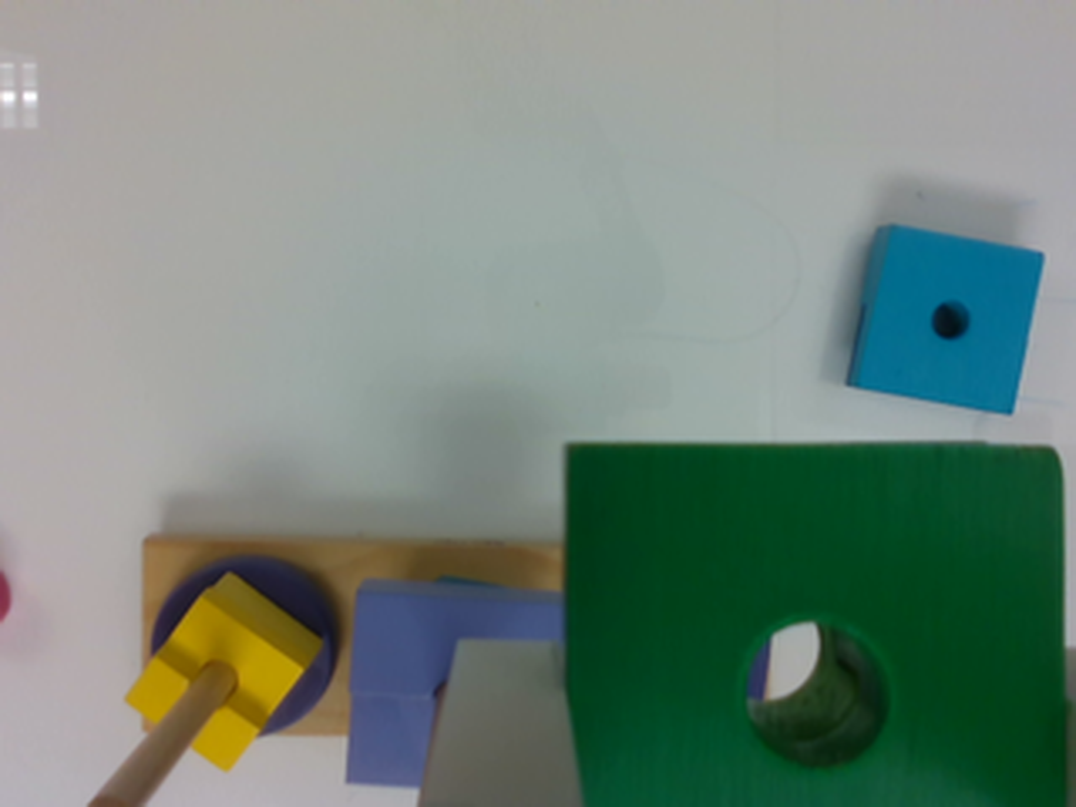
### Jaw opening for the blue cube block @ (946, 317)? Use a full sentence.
A gripper closing on the blue cube block @ (946, 317) needs an opening of about 2.7 inches.

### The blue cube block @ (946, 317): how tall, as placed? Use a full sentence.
The blue cube block @ (946, 317) rises 0.9 inches from the table.

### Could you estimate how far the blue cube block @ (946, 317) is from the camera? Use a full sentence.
The image puts the blue cube block @ (946, 317) at a depth of 17.9 inches.

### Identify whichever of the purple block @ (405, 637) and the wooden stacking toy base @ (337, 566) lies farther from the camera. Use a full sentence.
Between the wooden stacking toy base @ (337, 566) and the purple block @ (405, 637), the one that lies farther from the camera is the wooden stacking toy base.

